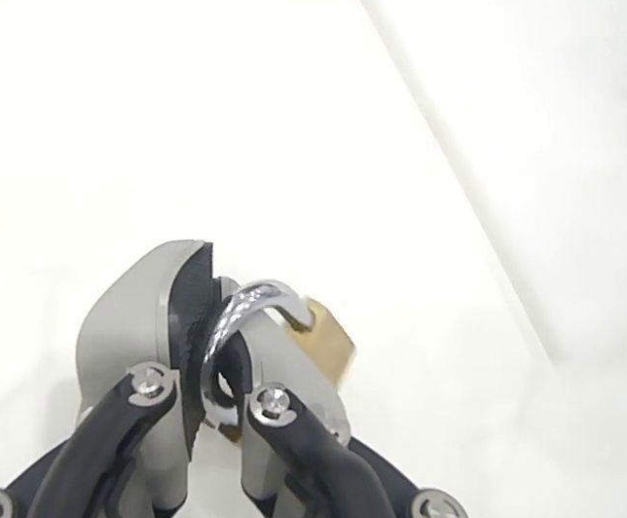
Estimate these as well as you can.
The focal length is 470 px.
Query: the depth at point column 1, row 509?
Result: From the lens, point column 1, row 509 is about 6.3 centimetres away.
Query: From where the camera stands, is point column 242, row 331 or point column 313, row 250 closer?
Result: Comparing point column 242, row 331 with point column 313, row 250, the nearer to the camera is point column 242, row 331.
Query: How much distance separates the camera from point column 241, row 254?
Result: Point column 241, row 254 is at a depth of 17.0 centimetres.
Query: I want to know how far point column 174, row 112 is from the camera.
Result: The distance from the camera to point column 174, row 112 comes out to 17.7 centimetres.
Query: distance from point column 481, row 516 to point column 313, row 250?
Result: Point column 313, row 250 lies at a distance from point column 481, row 516 of about 11.3 centimetres.
